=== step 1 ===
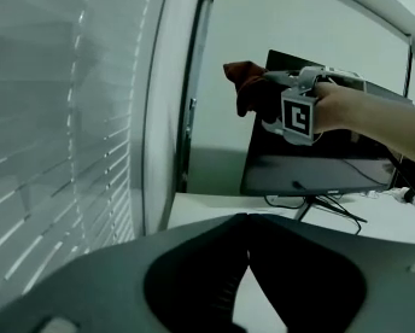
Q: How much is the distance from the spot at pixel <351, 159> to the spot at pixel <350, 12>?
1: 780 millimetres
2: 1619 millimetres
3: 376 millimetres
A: 1
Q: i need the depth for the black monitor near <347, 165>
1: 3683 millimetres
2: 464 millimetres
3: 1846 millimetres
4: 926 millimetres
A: 2
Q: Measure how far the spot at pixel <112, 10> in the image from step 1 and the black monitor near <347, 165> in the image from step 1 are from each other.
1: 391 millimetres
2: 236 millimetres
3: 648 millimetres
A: 3
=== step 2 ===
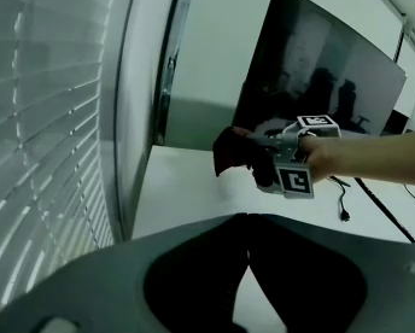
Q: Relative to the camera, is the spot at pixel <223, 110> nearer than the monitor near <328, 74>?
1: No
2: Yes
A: 1
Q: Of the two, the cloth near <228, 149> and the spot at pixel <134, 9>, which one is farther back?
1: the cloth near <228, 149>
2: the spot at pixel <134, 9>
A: 1
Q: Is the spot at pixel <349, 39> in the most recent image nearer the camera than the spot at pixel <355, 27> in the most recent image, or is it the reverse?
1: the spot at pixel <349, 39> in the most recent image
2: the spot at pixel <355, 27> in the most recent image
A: 1
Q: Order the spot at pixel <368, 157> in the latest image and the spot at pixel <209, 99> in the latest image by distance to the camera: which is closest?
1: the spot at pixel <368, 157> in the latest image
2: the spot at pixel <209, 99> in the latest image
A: 1
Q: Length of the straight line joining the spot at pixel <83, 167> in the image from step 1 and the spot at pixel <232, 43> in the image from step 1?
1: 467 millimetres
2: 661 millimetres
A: 2
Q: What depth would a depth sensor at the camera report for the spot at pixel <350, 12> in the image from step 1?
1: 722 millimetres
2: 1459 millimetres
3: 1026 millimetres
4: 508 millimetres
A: 4
